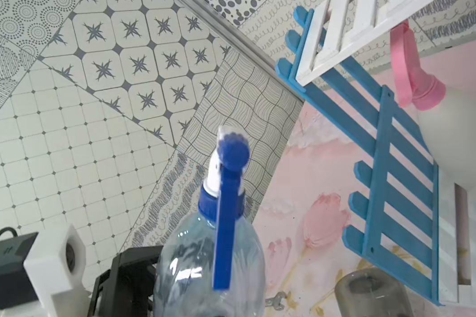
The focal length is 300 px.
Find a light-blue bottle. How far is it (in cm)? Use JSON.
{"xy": [200, 294], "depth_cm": 19.7}
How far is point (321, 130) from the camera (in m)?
0.728
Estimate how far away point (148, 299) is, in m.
0.273
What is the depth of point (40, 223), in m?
0.628
